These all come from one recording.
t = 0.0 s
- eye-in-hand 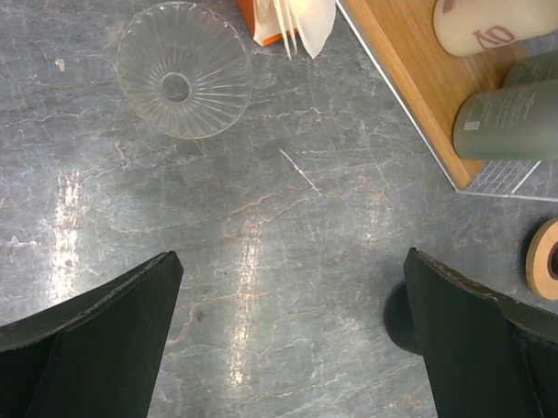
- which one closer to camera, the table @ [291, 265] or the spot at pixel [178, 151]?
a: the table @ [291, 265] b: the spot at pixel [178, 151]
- b: the spot at pixel [178, 151]
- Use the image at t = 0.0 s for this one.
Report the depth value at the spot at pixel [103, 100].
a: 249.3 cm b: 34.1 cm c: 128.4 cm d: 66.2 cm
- b: 34.1 cm
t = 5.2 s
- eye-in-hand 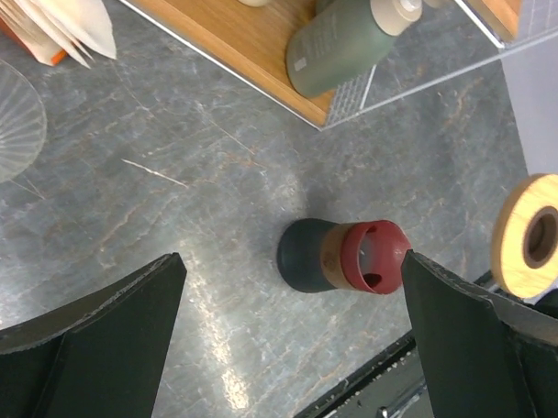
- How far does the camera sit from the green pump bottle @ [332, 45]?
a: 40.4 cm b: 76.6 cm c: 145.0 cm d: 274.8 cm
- a: 40.4 cm
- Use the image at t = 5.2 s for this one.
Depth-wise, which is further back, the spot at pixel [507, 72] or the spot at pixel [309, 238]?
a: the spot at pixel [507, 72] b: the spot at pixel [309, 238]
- a: the spot at pixel [507, 72]
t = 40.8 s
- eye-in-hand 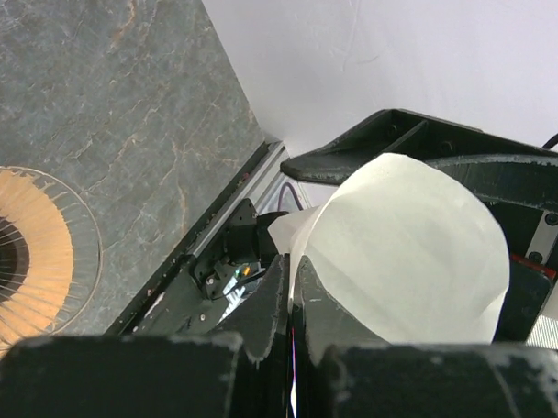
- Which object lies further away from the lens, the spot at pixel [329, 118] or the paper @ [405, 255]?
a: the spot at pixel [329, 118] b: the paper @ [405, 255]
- a: the spot at pixel [329, 118]
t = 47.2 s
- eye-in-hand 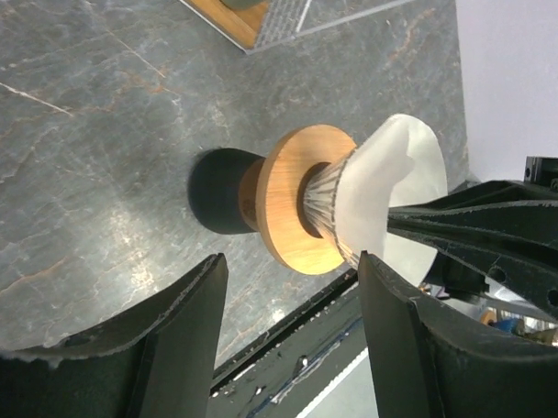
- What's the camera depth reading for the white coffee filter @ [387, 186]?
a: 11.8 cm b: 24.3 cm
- b: 24.3 cm
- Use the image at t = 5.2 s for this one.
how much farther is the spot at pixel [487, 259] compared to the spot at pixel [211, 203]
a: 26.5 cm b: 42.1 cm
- a: 26.5 cm
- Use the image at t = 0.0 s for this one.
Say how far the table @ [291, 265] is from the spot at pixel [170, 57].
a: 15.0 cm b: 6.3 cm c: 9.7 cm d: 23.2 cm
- d: 23.2 cm
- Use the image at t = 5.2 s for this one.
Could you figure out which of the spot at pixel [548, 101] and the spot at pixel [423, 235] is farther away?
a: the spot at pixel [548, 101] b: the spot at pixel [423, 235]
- a: the spot at pixel [548, 101]
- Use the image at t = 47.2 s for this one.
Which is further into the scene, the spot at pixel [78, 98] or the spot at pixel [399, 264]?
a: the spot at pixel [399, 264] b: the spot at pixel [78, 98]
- b: the spot at pixel [78, 98]
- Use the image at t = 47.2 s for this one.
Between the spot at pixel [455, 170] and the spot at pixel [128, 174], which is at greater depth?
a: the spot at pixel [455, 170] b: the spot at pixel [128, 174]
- a: the spot at pixel [455, 170]
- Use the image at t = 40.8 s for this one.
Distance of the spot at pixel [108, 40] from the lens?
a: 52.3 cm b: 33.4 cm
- a: 52.3 cm
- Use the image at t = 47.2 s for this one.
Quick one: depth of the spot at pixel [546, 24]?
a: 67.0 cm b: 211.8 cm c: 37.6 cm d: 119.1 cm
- a: 67.0 cm
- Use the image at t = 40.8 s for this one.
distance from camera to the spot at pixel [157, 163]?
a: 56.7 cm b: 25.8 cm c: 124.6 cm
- a: 56.7 cm
